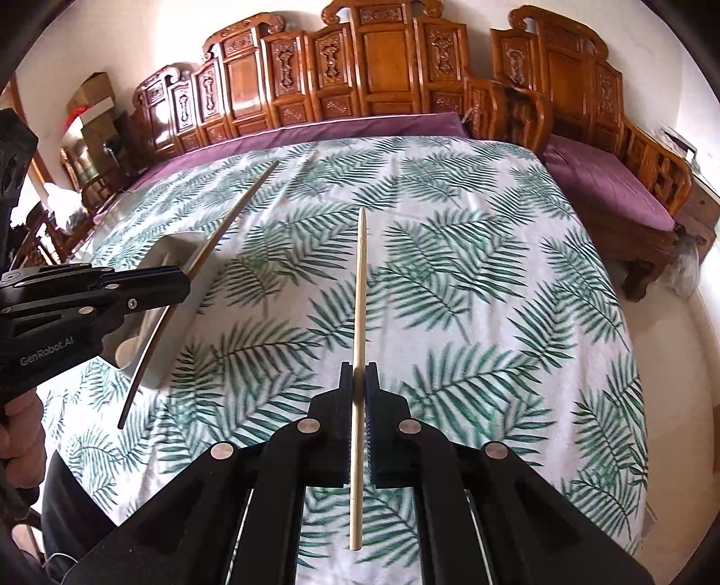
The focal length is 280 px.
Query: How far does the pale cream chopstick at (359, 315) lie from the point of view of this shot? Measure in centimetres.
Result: 14.3
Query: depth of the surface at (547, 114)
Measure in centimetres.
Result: 43.9
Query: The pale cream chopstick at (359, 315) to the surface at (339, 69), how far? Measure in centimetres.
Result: 126.7
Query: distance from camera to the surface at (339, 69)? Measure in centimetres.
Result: 88.4
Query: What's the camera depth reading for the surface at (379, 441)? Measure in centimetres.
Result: 7.4
